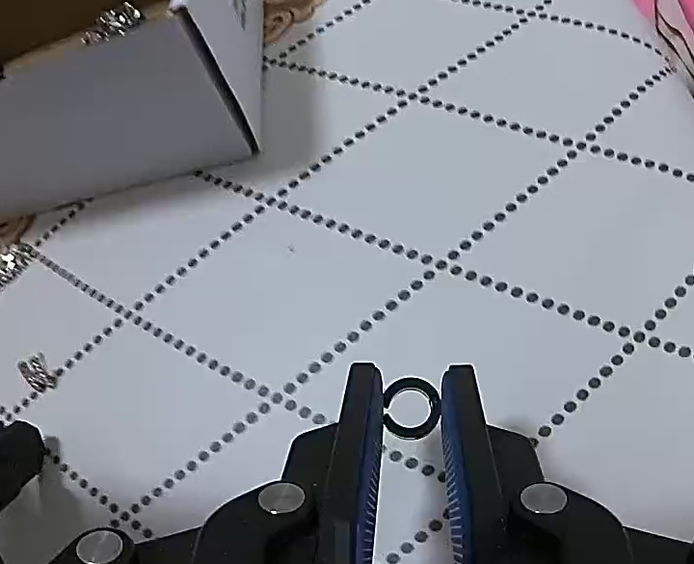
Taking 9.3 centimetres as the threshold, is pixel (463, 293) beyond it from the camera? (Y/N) Y
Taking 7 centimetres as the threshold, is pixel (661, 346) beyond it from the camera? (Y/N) Y
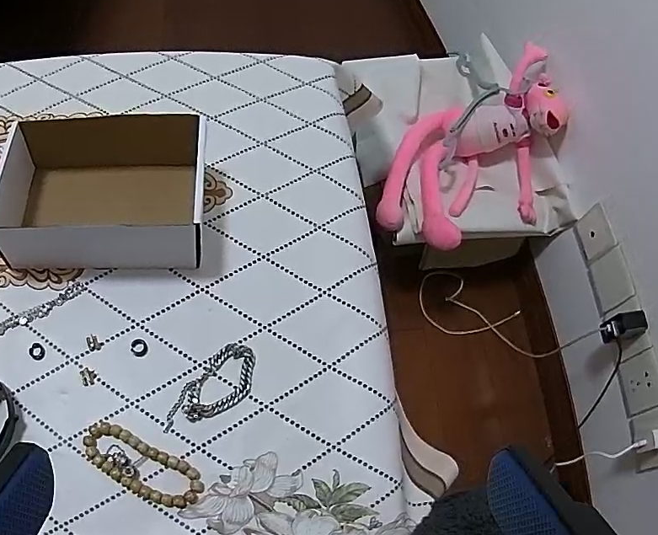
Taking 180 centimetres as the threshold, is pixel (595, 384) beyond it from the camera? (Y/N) N
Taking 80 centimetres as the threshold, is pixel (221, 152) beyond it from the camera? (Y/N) N
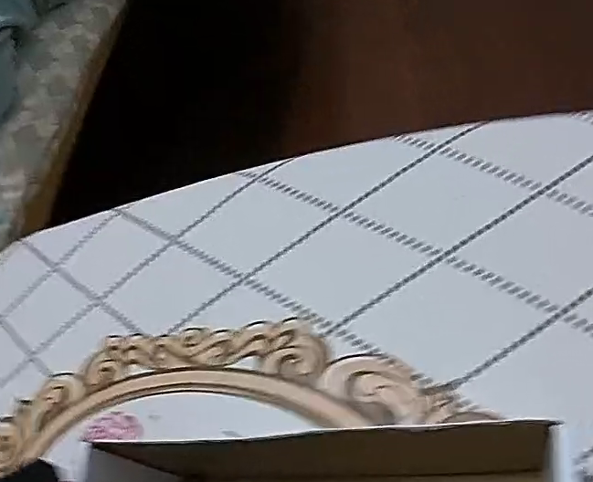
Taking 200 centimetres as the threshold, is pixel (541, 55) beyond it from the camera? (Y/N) N
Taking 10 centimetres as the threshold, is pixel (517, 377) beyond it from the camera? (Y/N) Y
